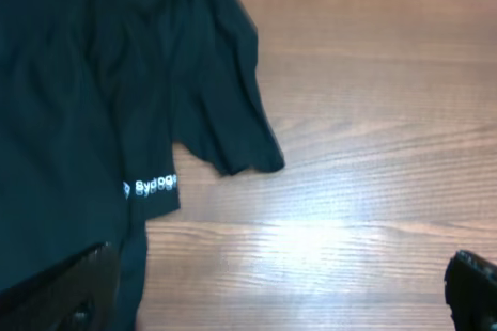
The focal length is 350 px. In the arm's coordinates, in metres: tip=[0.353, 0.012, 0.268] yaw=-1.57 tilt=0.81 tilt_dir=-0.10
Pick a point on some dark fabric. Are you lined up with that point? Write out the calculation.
Dark fabric: at (98, 37)
Where the gripper would land if lowered straight down: (254, 265)
Error right in the picture ≈ -0.195 m
Error up in the picture ≈ 0.251 m
Picture right, in the arm's axes = (cos(yaw), sin(yaw)) = (cos(-1.57), sin(-1.57)) = (0.001, -1.000)
Picture up, in the arm's axes = (-sin(yaw), cos(yaw)) = (1.000, 0.001)
Move = error right × picture right + error up × picture up = -0.195 × (0.001, -1.000) + 0.251 × (1.000, 0.001) = (0.251, 0.195) m
Goal = tip + move = (0.353, 0.012) + (0.251, 0.195) = (0.604, 0.207) m
Length of the move = √(0.251² + 0.195²) = 0.318 m
Lined up (within 0.02 m)? 0.318 ≥ 0.02, so no
